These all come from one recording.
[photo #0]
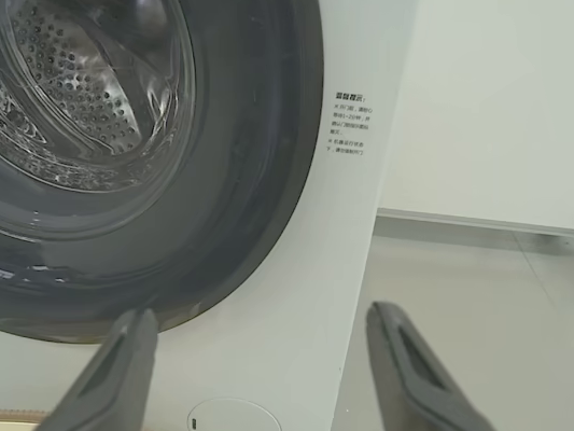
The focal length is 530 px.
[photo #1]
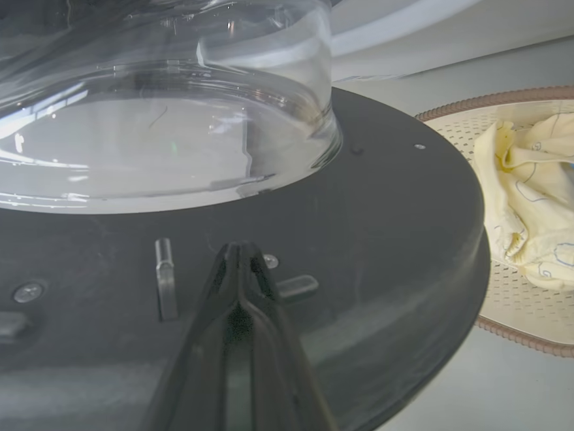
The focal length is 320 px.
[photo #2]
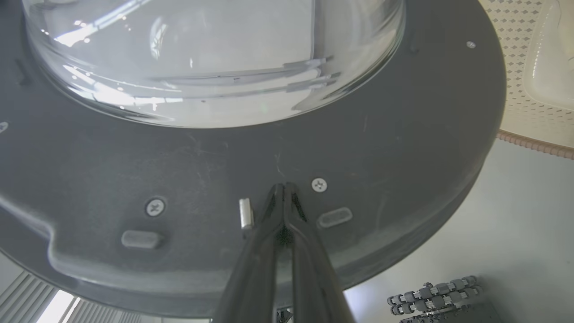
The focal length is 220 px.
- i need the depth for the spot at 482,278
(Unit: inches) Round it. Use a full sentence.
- Measured from the camera, the spot at 482,278 is 18 inches away.
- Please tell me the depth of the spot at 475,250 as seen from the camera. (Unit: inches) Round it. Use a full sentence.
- From where the picture was taken, the spot at 475,250 is about 19 inches away.
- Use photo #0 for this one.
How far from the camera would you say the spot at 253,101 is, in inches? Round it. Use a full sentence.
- Seen from the camera, the spot at 253,101 lies at a depth of 15 inches.
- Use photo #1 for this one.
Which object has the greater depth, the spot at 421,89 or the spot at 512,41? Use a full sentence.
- Between the spot at 421,89 and the spot at 512,41, the greater distance from the camera belongs to the spot at 421,89.
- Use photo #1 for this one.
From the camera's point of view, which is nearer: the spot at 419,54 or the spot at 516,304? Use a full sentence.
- Between the spot at 419,54 and the spot at 516,304, the lens is nearest to the spot at 516,304.
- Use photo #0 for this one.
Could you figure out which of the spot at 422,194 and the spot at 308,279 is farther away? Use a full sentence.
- Out of the spot at 422,194 and the spot at 308,279, the one further from the camera is the spot at 422,194.
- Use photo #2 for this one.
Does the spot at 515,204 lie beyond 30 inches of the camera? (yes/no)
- No
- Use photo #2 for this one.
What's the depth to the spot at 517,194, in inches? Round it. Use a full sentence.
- The depth of the spot at 517,194 is 16 inches.
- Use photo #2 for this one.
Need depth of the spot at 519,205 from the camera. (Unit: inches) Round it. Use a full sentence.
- The spot at 519,205 appears at a camera distance of 16 inches.
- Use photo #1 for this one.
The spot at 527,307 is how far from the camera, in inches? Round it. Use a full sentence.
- The spot at 527,307 appears at a camera distance of 14 inches.
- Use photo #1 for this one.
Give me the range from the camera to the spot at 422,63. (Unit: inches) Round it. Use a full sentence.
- The depth of the spot at 422,63 is 21 inches.
